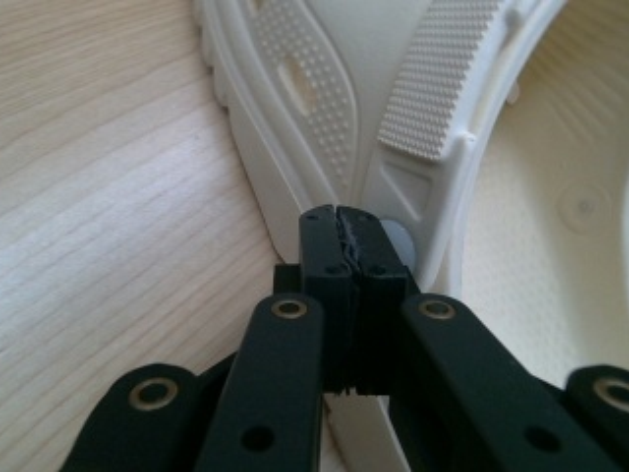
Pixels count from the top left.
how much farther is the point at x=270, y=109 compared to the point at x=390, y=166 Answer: 25 mm farther.
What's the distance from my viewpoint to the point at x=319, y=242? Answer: I'd estimate 93 mm.
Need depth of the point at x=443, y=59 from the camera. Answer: 79 mm or so.
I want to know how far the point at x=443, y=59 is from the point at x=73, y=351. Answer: I'd say 115 mm.
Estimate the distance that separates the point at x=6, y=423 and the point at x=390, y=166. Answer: Roughly 114 mm.
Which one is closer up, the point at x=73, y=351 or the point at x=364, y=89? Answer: Closer: the point at x=364, y=89
